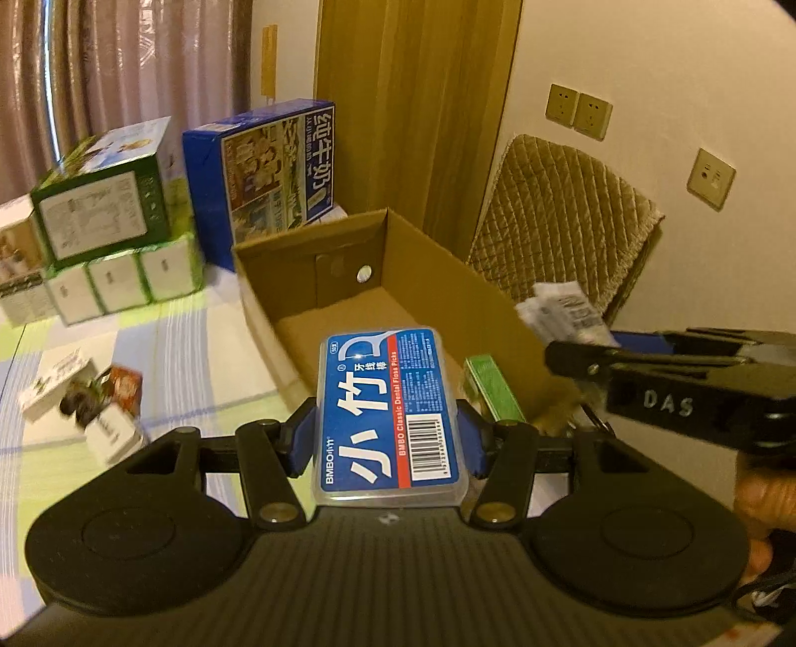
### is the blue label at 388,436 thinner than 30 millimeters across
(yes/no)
No.

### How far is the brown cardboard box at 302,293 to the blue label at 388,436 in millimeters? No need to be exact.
379 millimeters.

